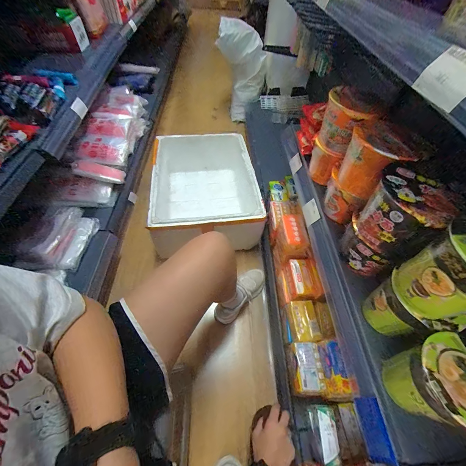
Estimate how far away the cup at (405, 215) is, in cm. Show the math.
Endpoints: (427, 177), (380, 256)
True size ≈ 14.7 cm
Size in the image = √((427 - 380)² + (256 - 177)²) = 92 px
Focal length ≈ 220 px
Depth = focal length · true size / size in the image = 220 · 14.7 / 92 = 35.2 cm
